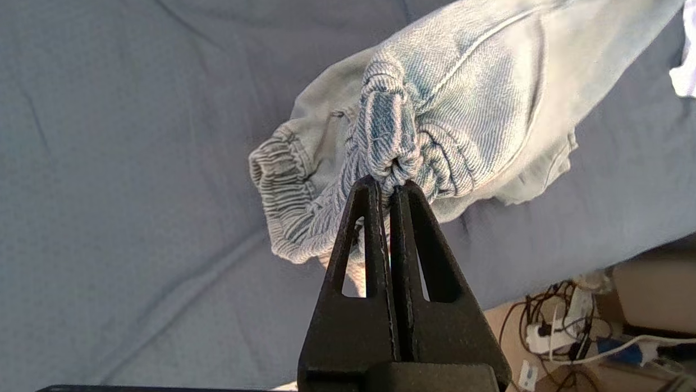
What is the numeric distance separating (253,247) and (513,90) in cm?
25.7

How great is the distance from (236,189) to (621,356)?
4.411 feet

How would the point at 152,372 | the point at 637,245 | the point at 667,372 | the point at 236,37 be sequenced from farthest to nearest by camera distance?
the point at 667,372 → the point at 637,245 → the point at 236,37 → the point at 152,372

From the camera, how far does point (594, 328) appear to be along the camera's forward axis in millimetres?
1231

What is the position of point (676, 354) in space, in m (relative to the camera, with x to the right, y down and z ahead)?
(0.958, 0.461, 1.034)

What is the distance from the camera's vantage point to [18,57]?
0.930ft

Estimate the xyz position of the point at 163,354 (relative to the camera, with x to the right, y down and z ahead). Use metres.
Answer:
(-0.146, 0.125, 0.286)

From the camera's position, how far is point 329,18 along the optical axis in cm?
44.4

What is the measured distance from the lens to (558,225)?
1.754ft

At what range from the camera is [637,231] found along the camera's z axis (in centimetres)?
63.5

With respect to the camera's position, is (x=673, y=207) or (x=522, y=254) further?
(x=673, y=207)

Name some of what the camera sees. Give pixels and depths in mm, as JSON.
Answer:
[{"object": "waistband", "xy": [386, 132], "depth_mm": 129}]

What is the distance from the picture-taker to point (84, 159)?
0.945ft

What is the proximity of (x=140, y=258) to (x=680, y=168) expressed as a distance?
3.052 feet

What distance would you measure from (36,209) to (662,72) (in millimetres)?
1024

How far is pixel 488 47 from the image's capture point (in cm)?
16.0

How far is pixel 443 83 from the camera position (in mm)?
148

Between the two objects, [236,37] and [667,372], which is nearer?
[236,37]
